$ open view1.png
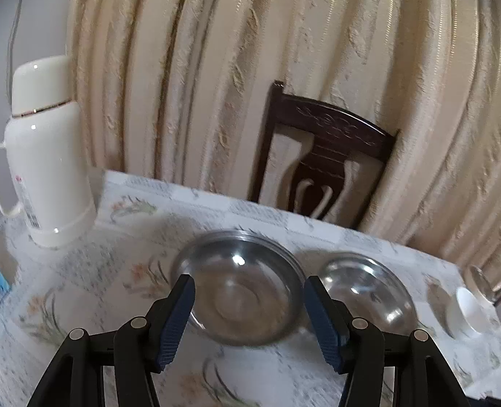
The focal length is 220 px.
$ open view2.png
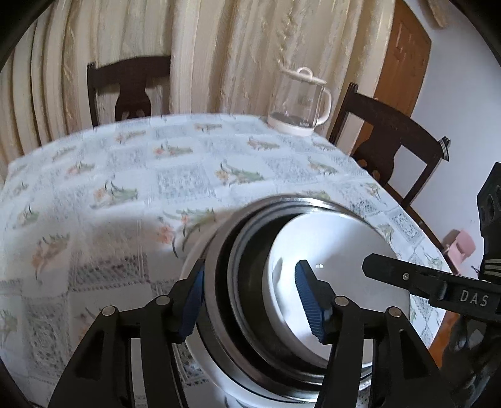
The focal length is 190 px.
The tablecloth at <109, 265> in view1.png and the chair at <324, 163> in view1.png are 22.1 in apart.
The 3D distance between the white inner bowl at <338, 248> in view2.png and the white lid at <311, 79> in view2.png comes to 18.1 in.
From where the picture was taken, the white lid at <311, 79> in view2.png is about 15.7 in away.
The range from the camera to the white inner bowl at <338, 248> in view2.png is 5.8 in.
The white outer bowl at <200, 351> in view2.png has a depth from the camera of 3.9 in.
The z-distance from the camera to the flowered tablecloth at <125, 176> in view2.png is 10.2 in.
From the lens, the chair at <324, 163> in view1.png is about 23.5 in away.
